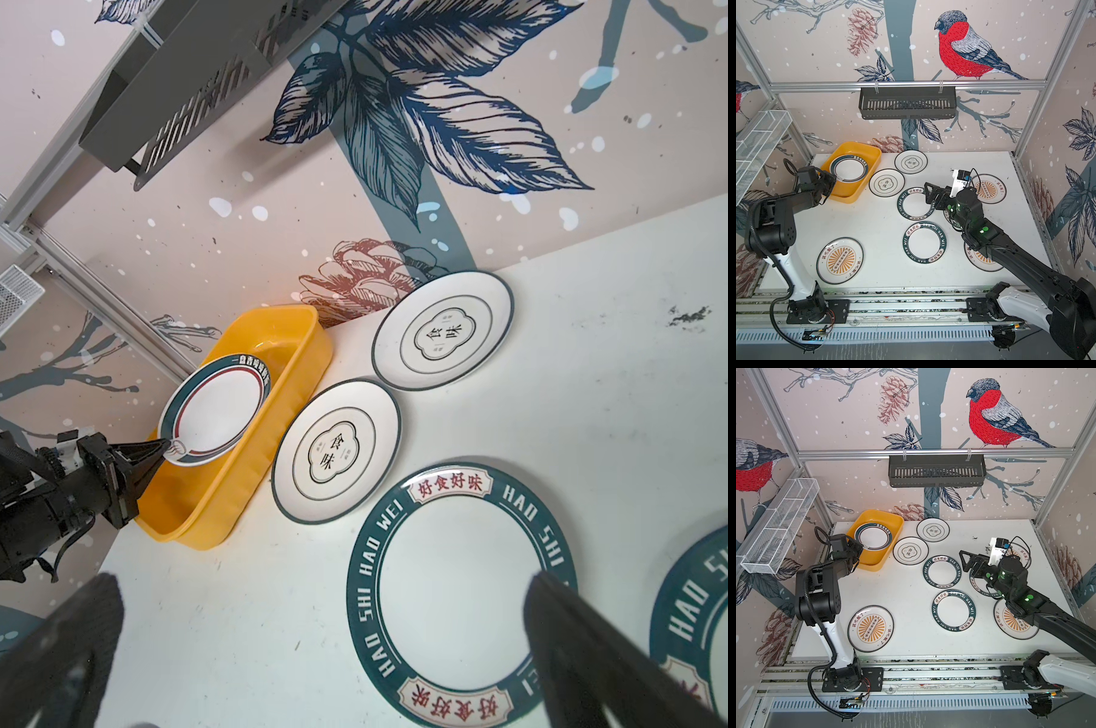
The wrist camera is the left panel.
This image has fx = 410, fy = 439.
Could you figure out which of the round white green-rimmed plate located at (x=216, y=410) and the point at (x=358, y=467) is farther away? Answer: The round white green-rimmed plate located at (x=216, y=410).
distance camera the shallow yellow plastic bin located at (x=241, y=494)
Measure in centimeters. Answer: About 50 cm.
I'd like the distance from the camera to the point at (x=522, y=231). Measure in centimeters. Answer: About 52 cm.
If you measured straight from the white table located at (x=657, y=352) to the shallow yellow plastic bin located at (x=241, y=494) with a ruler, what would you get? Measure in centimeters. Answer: About 45 cm.
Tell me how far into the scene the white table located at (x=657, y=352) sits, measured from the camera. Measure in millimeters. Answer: About 369 mm.
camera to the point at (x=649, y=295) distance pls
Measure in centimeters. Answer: About 41 cm.
